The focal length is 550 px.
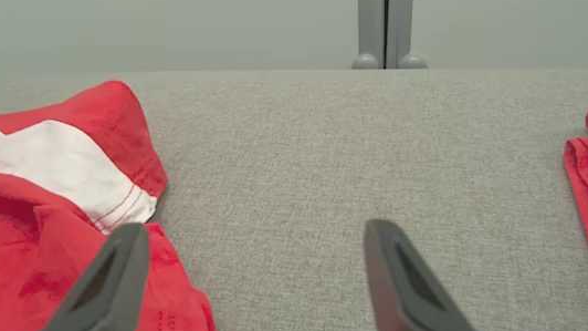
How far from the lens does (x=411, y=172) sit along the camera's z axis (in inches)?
12.78

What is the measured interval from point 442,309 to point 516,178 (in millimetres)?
247

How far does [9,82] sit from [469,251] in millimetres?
469

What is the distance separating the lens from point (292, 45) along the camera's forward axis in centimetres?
85.1

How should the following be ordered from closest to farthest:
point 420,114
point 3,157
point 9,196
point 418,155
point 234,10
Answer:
point 9,196 < point 3,157 < point 418,155 < point 420,114 < point 234,10

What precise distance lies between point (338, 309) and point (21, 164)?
184 mm

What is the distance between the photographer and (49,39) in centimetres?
91.9

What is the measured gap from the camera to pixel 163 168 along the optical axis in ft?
1.052

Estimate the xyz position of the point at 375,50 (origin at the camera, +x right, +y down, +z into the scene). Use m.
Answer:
(0.118, -0.170, 0.836)

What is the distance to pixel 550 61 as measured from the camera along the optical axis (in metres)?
0.786

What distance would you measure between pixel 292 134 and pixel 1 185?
7.24 inches

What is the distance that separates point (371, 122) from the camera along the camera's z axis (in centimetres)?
38.2

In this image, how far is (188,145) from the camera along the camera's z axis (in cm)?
37.1

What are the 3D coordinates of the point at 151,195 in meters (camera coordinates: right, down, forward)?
(-0.079, 0.017, 0.298)

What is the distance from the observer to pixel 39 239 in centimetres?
24.4

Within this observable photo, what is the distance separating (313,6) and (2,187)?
0.620 metres

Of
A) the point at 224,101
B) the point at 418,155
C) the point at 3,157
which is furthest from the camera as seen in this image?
the point at 224,101

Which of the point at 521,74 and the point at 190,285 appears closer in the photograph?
the point at 190,285

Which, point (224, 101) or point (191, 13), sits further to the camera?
point (191, 13)

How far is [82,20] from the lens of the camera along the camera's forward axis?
0.890 meters

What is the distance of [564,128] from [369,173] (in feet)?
0.422

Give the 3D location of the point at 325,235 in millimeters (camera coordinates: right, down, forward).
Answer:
(16, 36, 283)

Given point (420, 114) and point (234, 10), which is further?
point (234, 10)
